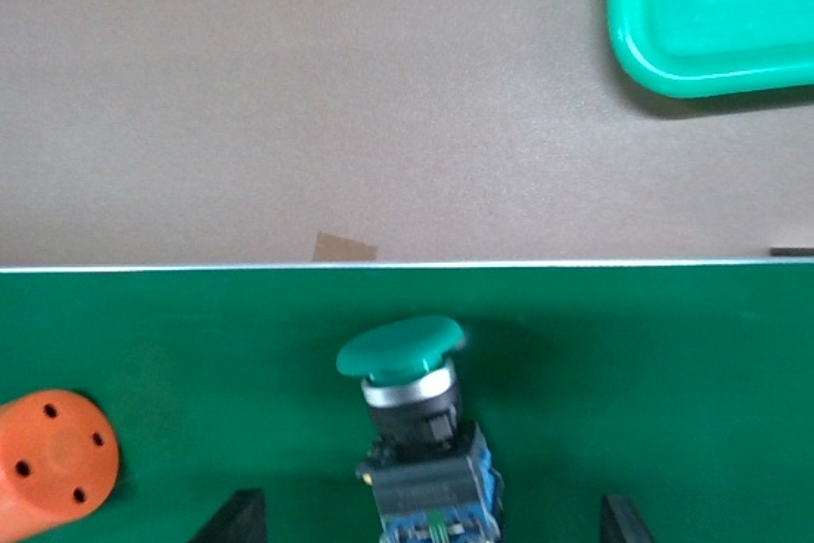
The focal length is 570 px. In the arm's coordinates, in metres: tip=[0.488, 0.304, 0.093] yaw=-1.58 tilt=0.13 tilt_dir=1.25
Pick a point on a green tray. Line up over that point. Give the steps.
Green tray: pixel (710, 18)
Where the gripper would land: (439, 504)
Offset right in the picture ≈ 0.099 m
Offset up in the picture ≈ 0.168 m
Picture right, in the arm's axes = (cos(yaw), sin(yaw)) = (cos(-1.58), sin(-1.58)) = (-0.009, -1.000)
Picture up, in the arm's axes = (-sin(yaw), cos(yaw)) = (1.000, -0.009)
Move = offset right × picture right + offset up × picture up = 0.099 × (-0.009, -1.000) + 0.168 × (1.000, -0.009) = (0.167, -0.101) m
New position = tip + move = (0.488, 0.304) + (0.167, -0.101) = (0.655, 0.203) m
Length of the move = √(0.167² + (-0.101)²) = 0.195 m
Lined up before the move (within 0.02 m)? 0.195 ≥ 0.02, so no
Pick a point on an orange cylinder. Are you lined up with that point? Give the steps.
Orange cylinder: pixel (56, 437)
Where the gripper would land: (439, 504)
Offset right in the picture ≈ -0.132 m
Offset up in the picture ≈ 0.013 m
Picture right, in the arm's axes = (cos(yaw), sin(yaw)) = (cos(-1.58), sin(-1.58)) = (-0.009, -1.000)
Picture up, in the arm's axes = (-sin(yaw), cos(yaw)) = (1.000, -0.009)
Move = offset right × picture right + offset up × picture up = -0.132 × (-0.009, -1.000) + 0.013 × (1.000, -0.009) = (0.014, 0.132) m
New position = tip + move = (0.488, 0.304) + (0.014, 0.132) = (0.502, 0.436) m
Length of the move = √(0.014² + 0.132²) = 0.133 m
Lined up (within 0.02 m)? 0.133 ≥ 0.02, so no
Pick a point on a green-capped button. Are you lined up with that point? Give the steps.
Green-capped button: pixel (394, 353)
Where the gripper would land: (439, 504)
Offset right in the picture ≈ -0.014 m
Offset up in the picture ≈ 0.043 m
Picture right, in the arm's axes = (cos(yaw), sin(yaw)) = (cos(-1.58), sin(-1.58)) = (-0.009, -1.000)
Picture up, in the arm's axes = (-sin(yaw), cos(yaw)) = (1.000, -0.009)
Move = offset right × picture right + offset up × picture up = -0.014 × (-0.009, -1.000) + 0.043 × (1.000, -0.009) = (0.043, 0.014) m
New position = tip + move = (0.488, 0.304) + (0.043, 0.014) = (0.531, 0.318) m
Length of the move = √(0.043² + 0.014²) = 0.045 m
Lined up (within 0.02 m)? 0.045 ≥ 0.02, so no
